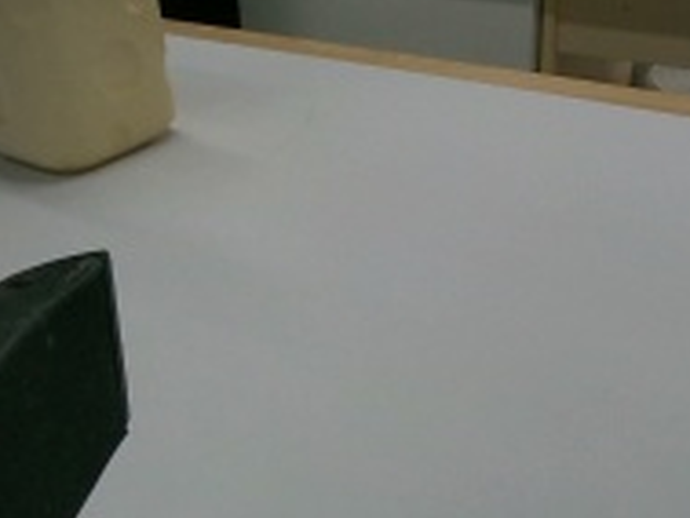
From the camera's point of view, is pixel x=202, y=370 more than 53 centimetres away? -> No.
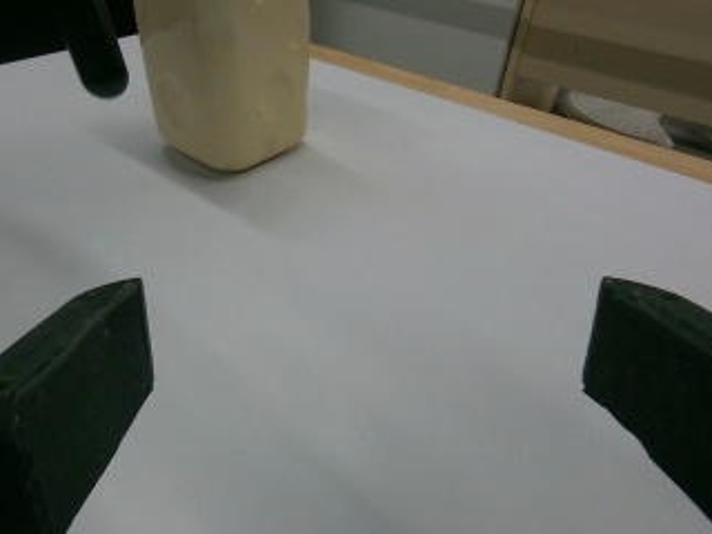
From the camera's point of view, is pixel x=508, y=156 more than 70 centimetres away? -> No.
